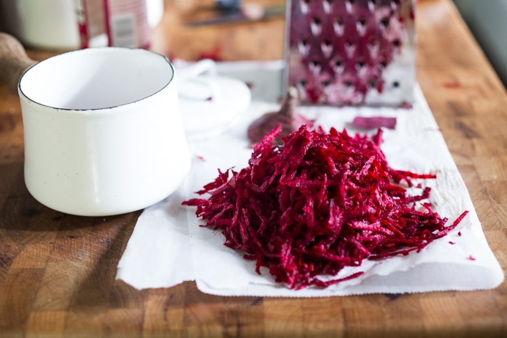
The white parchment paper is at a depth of 629mm.
